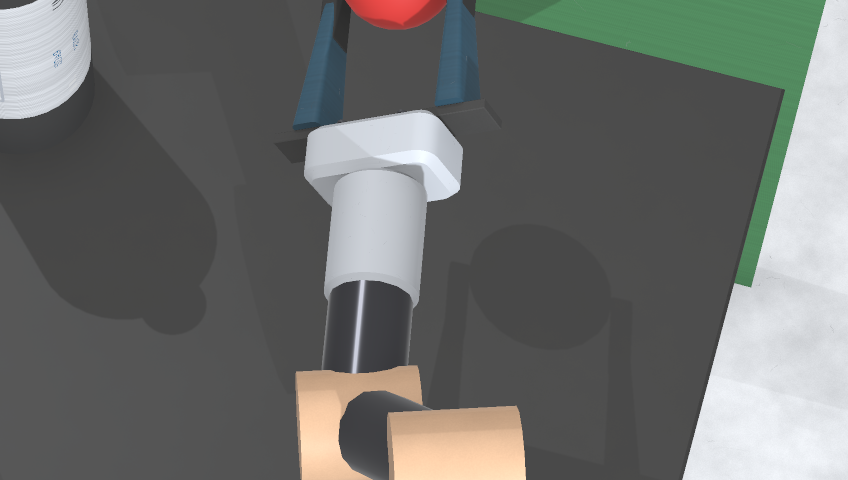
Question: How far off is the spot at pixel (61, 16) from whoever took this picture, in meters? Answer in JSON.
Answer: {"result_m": 1.81}

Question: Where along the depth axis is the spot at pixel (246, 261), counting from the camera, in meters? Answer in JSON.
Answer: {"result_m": 1.88}

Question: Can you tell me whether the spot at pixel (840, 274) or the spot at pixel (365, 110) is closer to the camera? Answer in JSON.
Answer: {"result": "spot at pixel (365, 110)"}

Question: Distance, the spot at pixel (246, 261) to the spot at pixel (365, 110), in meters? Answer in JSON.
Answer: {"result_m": 0.12}

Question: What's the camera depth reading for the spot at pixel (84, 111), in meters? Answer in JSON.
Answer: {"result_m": 1.91}

